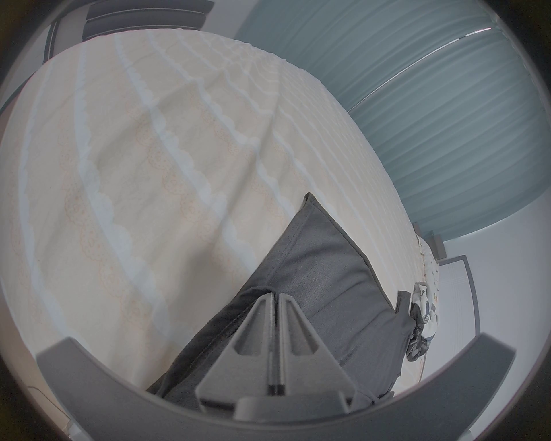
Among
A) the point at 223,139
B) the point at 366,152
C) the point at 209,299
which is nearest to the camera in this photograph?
the point at 209,299

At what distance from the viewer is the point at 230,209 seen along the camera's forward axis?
4.91 inches

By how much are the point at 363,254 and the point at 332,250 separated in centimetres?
9.1

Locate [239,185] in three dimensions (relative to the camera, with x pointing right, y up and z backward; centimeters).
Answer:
(-3.3, 3.3, -13.6)

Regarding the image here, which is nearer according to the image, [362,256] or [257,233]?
[257,233]

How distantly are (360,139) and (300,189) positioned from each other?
2.474 feet

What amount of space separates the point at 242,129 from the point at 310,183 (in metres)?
0.12

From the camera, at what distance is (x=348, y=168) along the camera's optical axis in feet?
1.10

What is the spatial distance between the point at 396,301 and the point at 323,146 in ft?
1.46

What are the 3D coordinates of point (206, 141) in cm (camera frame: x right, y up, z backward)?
(-6.9, 8.0, -13.4)

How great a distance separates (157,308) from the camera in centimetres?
7.2

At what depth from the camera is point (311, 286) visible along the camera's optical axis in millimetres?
146

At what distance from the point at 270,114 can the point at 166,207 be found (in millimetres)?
205

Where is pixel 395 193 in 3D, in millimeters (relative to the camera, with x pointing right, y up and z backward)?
(814, 181, -821)

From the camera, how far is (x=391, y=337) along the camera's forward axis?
0.23 meters

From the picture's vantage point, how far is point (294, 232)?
158 millimetres

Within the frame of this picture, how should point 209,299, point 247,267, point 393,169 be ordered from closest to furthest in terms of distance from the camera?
point 209,299 < point 247,267 < point 393,169

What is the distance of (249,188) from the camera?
0.14 m

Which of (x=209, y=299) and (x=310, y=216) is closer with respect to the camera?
(x=209, y=299)

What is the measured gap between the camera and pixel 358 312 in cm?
18.1

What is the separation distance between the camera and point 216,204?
0.391 ft

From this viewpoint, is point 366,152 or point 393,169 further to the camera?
point 393,169

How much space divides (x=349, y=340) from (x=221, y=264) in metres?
0.20
